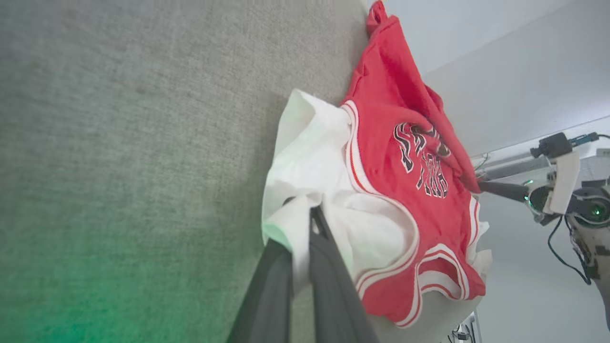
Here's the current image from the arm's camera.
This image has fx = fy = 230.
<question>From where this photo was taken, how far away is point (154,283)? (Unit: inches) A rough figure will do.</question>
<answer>Close to 4 inches.</answer>
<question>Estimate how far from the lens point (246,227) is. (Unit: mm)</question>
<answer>Point (246,227) sits about 120 millimeters away.</answer>
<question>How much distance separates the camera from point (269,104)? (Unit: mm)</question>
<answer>About 145 millimeters from the camera.</answer>
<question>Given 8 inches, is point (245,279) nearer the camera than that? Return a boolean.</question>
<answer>true</answer>
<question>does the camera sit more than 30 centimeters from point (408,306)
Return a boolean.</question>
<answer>false</answer>
